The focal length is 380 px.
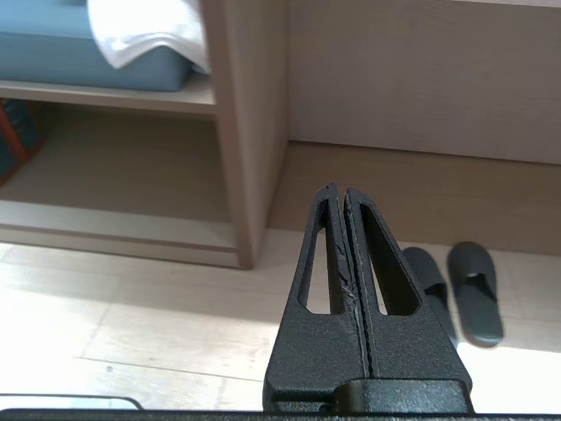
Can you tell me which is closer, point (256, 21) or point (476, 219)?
point (256, 21)

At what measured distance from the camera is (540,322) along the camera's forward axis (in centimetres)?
75.7

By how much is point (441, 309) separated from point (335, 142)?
2.104 feet

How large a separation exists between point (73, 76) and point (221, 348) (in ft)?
1.822

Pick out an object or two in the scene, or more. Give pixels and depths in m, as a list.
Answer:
- slippers [475, 292]: 0.790 m

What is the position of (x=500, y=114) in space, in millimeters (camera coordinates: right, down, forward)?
(642, -279, 1042)

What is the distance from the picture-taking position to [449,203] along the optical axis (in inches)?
40.00

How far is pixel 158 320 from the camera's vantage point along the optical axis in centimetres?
81.7

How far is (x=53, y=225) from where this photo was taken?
915mm

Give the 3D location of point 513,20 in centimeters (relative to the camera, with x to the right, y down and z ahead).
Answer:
(57.4, -46.9, 87.3)

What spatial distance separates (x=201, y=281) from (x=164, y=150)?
0.425m

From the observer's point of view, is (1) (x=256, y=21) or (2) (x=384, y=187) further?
(2) (x=384, y=187)

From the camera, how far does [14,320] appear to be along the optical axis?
32.69 inches

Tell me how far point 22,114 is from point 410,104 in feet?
3.510

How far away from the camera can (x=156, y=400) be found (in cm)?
69.7

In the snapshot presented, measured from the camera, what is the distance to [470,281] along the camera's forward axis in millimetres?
802

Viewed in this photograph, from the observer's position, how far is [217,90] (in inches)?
23.04

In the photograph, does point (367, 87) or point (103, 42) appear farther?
point (367, 87)
